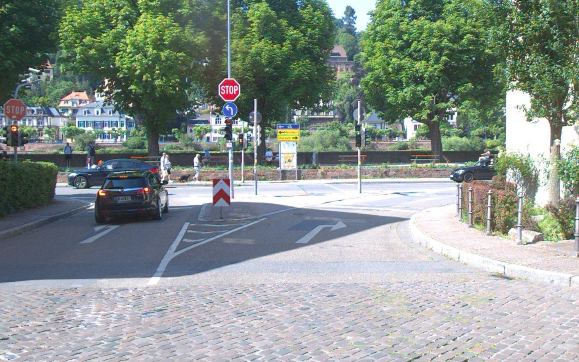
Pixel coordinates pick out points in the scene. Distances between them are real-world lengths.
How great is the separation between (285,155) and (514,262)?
33.8 m

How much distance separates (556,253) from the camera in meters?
10.3

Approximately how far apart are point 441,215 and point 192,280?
10533 mm

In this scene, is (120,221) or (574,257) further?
(120,221)

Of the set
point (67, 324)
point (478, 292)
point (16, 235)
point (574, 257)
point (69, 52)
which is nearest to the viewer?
point (67, 324)

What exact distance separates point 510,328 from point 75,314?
15.0ft

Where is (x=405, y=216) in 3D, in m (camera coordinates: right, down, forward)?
(3.69, 1.06, 20.23)

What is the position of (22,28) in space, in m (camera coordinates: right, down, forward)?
(-17.30, -9.41, 42.67)

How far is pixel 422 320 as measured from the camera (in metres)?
6.51

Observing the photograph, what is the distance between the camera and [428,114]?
5085 cm

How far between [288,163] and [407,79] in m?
11.9

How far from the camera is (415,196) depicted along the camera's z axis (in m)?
28.1

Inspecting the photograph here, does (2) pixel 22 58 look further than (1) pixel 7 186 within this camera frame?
Yes

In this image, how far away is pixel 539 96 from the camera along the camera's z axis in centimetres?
1431

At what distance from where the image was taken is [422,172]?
4365cm

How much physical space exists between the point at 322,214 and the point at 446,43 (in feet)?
97.5

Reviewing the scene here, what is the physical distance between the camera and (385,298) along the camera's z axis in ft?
24.9

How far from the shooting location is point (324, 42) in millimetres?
46763

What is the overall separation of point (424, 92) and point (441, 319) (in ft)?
148

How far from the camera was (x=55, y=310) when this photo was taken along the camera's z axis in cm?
733

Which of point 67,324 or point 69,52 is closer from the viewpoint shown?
point 67,324

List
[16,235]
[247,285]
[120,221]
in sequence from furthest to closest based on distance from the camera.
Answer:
[120,221], [16,235], [247,285]

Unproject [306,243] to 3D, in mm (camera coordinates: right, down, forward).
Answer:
(362, 1253, 13417)
